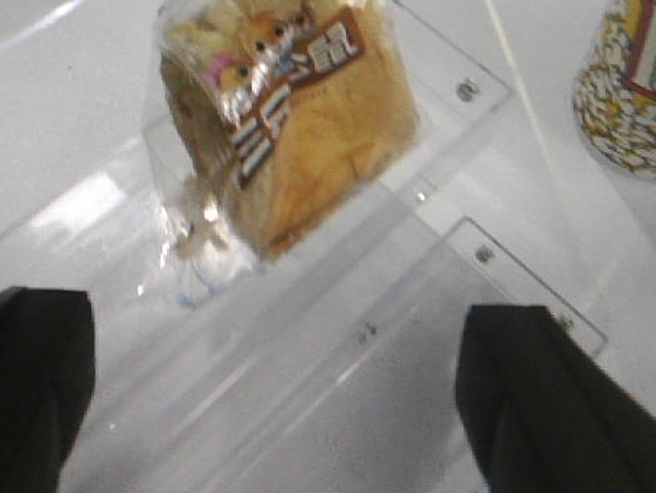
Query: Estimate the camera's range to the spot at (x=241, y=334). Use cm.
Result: About 34.6 cm.
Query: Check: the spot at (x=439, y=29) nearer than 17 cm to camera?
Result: No
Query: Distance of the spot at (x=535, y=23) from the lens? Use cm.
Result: About 43.1 cm from the camera.
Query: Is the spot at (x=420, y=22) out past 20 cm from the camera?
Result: Yes
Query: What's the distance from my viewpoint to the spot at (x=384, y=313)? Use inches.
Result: 13.9 in, roughly.
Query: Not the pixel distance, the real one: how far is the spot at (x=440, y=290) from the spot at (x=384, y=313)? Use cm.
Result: Approximately 3.1 cm.
